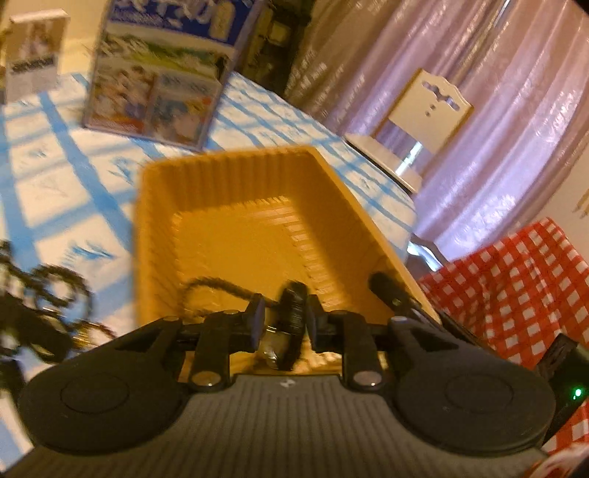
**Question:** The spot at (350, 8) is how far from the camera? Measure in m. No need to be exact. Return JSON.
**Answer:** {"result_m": 1.21}

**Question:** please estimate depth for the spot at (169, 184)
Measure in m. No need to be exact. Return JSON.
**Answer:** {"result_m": 0.28}

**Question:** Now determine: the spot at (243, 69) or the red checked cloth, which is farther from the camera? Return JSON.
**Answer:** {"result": "spot at (243, 69)"}

